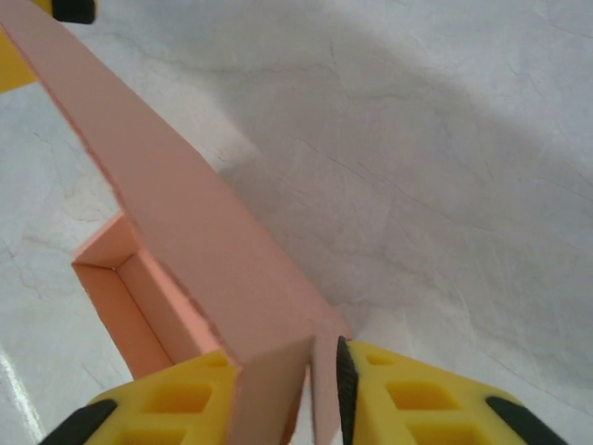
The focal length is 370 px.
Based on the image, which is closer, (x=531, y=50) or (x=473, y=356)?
(x=473, y=356)

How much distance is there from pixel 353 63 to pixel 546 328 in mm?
208

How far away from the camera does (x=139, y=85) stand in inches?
12.39

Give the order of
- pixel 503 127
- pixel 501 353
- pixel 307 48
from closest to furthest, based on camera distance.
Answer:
pixel 501 353, pixel 503 127, pixel 307 48

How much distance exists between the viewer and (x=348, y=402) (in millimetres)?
78

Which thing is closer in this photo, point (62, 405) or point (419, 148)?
point (419, 148)

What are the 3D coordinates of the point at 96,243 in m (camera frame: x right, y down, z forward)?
(-0.129, 0.013, 0.238)

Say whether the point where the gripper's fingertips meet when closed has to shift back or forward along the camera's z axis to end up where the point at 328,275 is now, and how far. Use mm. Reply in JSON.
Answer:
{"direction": "forward", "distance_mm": 137}

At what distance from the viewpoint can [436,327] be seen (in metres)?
0.206

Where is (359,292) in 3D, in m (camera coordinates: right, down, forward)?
(0.041, 0.042, 0.222)

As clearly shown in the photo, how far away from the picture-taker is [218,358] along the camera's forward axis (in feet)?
0.262

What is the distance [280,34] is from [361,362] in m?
0.279

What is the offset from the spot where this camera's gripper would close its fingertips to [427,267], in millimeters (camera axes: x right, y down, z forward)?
(79, -9, 122)

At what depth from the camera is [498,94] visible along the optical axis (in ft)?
0.756

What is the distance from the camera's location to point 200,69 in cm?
30.1

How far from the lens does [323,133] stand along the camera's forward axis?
0.256 meters

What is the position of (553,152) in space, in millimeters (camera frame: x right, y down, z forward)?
(155, -42, 213)

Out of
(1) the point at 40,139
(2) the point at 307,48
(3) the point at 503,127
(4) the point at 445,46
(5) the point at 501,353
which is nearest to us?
(5) the point at 501,353

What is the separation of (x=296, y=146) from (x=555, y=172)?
0.527 feet

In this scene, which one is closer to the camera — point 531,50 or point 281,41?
point 531,50

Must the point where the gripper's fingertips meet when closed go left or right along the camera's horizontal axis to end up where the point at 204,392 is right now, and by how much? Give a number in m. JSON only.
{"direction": "left", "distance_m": 0.018}

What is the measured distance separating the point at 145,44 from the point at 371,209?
0.836 ft

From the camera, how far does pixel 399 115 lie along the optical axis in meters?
0.245

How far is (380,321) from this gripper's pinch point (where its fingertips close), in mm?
134

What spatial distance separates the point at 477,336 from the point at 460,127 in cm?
12.8

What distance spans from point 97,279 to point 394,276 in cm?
19.6

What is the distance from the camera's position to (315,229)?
23.9cm
